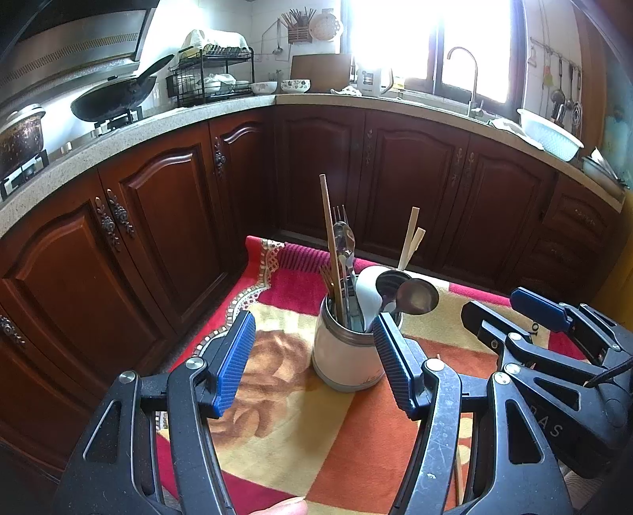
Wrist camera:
Q: Report the depth value at pixel x=357, y=127. (in cm) Return JSON.
A: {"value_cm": 85.0}
Q: Report the depth value at pixel x=390, y=331. (in cm) Return JSON.
A: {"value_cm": 10.0}
Q: Report the depth value at pixel x=451, y=378. (in cm) Return JSON.
A: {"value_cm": 6.7}
Q: Report the depth value at pixel x=147, y=139. (in cm) Return JSON.
A: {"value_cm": 47.1}
Q: Report the depth value at pixel x=315, y=203. (in cm) Return JSON.
A: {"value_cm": 115.0}
Q: Report the depth value at pixel x=347, y=274. (in cm) Return JSON.
A: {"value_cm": 27.1}
Q: What's the camera's distance to pixel x=334, y=73, in cm? Return JSON.
A: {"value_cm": 113.0}
